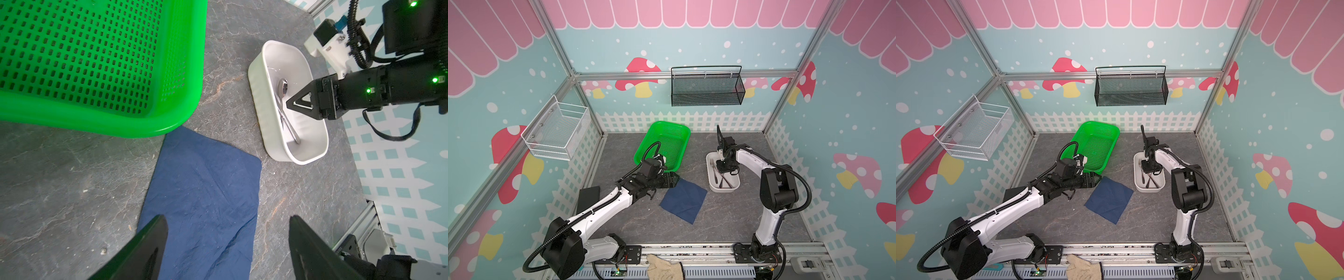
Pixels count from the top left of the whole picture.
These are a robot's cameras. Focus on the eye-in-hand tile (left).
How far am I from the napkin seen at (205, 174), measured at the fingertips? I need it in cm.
16.8 centimetres.
